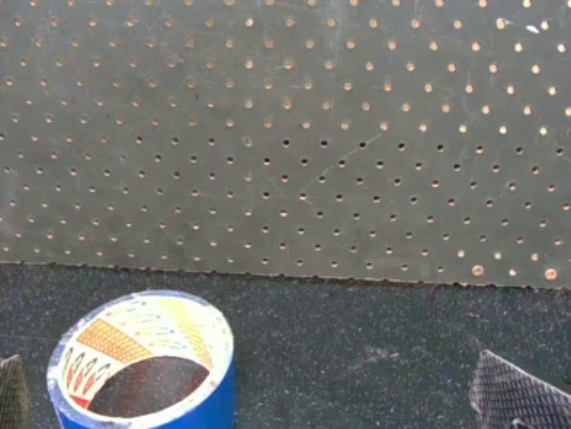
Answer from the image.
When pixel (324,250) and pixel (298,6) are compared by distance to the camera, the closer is pixel (298,6).
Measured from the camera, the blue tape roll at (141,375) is 27.8 cm away.
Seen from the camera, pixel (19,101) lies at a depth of 31.9 cm.
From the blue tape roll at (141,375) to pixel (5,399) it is 20.6 cm.
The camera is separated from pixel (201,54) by 30.4 cm.
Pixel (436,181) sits 32.9 cm from the camera.
